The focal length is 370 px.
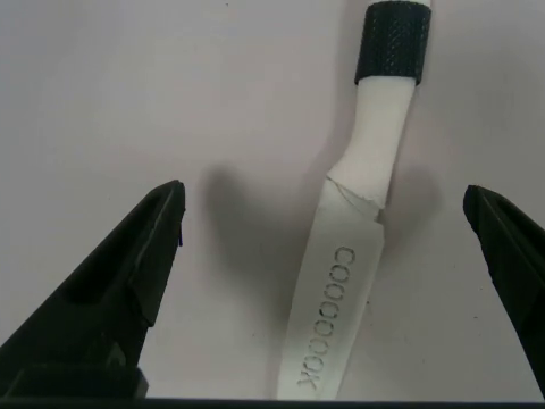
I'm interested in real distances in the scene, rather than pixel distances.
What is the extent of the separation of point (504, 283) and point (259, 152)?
4.22 inches

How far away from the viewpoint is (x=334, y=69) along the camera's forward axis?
0.538 ft

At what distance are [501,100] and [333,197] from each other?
89mm

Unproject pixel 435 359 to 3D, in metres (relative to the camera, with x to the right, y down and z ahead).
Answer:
(0.072, 0.068, 0.157)

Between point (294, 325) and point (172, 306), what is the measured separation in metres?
0.055

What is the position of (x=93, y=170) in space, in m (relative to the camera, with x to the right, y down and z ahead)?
(-0.079, -0.015, 0.172)

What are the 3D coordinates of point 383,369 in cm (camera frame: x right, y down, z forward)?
(4.9, 7.2, 15.8)

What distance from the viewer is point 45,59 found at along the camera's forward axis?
6.91 inches

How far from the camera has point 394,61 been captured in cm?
14.8

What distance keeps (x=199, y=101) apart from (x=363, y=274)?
0.344 feet

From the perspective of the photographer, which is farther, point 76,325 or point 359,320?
point 359,320

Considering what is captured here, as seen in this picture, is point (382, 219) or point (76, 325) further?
point (382, 219)

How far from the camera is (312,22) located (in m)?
0.166

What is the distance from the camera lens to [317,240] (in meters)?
0.153

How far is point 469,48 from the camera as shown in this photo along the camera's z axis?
0.160 meters

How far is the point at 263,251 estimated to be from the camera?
0.538 feet

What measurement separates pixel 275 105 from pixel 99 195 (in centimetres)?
8.8

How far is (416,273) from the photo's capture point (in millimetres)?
159

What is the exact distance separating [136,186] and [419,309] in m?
0.136

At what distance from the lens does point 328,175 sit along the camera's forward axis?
0.154 metres

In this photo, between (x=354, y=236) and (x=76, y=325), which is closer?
(x=76, y=325)
